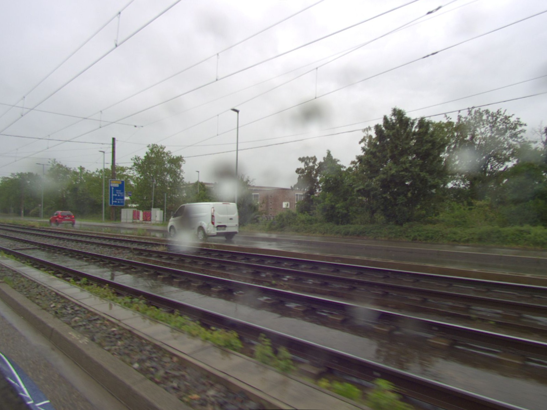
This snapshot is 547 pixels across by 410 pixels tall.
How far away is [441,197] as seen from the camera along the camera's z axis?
1719cm

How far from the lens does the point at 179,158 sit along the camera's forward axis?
6502 centimetres

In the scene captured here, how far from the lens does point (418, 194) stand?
16.3 meters

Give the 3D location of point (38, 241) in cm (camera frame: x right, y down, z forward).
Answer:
(-1238, 187, 1841)

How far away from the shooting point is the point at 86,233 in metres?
23.7

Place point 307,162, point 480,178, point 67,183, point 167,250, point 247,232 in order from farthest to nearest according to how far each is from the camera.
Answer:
point 67,183, point 307,162, point 480,178, point 247,232, point 167,250

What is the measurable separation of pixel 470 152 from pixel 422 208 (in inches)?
939

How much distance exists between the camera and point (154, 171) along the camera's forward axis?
61.1 m

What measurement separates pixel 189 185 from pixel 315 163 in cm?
3050

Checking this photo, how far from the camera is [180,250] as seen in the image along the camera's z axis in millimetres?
13454

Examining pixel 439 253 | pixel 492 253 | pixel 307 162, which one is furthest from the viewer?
pixel 307 162

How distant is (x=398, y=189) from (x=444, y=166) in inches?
102

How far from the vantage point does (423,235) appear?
50.2ft

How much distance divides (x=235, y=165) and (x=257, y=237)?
755cm

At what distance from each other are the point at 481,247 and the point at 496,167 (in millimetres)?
28301

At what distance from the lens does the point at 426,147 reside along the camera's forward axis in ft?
51.2

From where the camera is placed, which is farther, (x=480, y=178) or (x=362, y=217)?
(x=480, y=178)

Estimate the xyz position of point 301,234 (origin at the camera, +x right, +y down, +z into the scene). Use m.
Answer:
(1.64, 1.67, 20.01)

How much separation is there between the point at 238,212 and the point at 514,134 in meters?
33.4

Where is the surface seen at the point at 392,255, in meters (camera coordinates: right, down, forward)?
(5.80, 2.37, 16.41)

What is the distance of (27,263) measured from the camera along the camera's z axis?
356 inches

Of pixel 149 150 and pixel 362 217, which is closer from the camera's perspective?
pixel 362 217

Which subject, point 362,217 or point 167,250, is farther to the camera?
point 362,217
